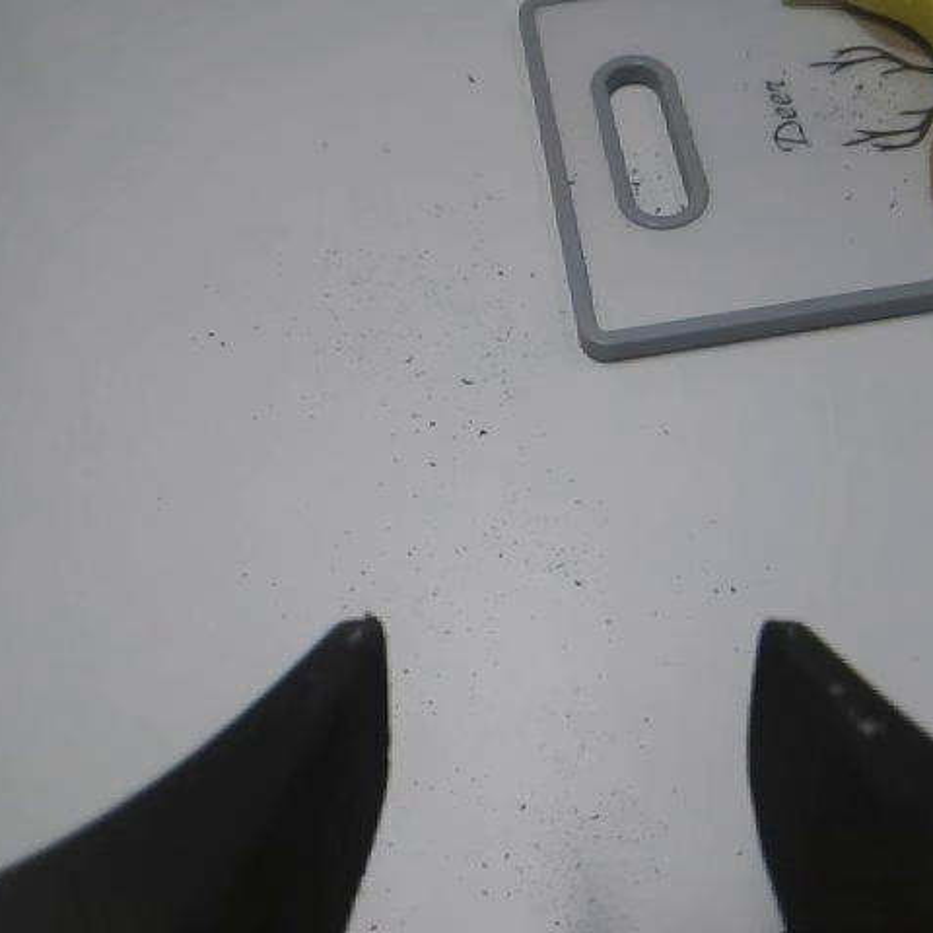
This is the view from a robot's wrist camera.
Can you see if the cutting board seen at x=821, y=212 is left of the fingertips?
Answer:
no
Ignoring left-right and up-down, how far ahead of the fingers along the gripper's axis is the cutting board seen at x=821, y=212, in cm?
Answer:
Close to 31.8 centimetres.
